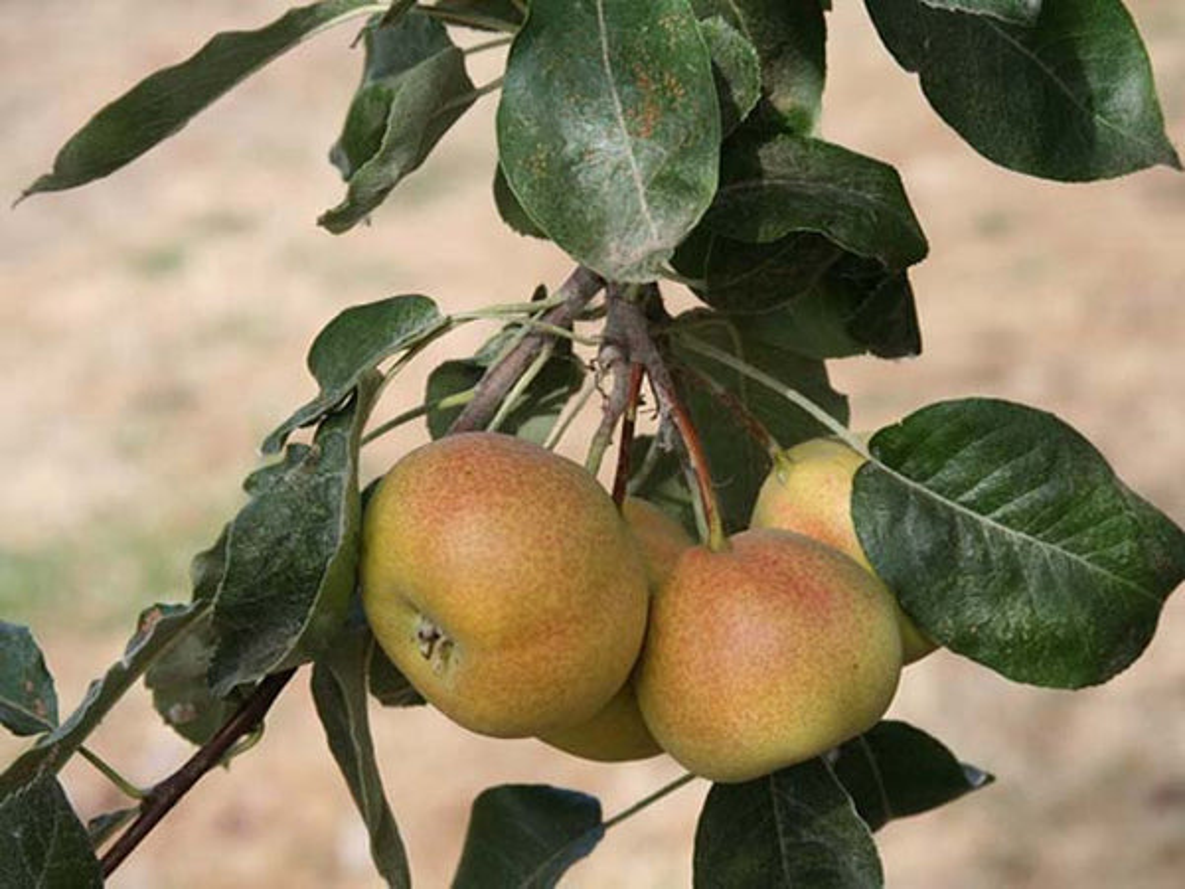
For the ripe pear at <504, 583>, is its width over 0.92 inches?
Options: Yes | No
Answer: Yes
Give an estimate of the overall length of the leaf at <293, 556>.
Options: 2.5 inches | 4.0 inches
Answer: 2.5 inches
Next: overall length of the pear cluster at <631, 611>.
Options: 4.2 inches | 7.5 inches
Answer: 4.2 inches
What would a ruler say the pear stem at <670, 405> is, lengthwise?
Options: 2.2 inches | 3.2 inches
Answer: 2.2 inches
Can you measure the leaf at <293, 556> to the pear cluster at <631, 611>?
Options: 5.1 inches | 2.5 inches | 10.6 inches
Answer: 2.5 inches
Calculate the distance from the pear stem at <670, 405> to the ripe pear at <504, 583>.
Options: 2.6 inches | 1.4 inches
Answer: 2.6 inches
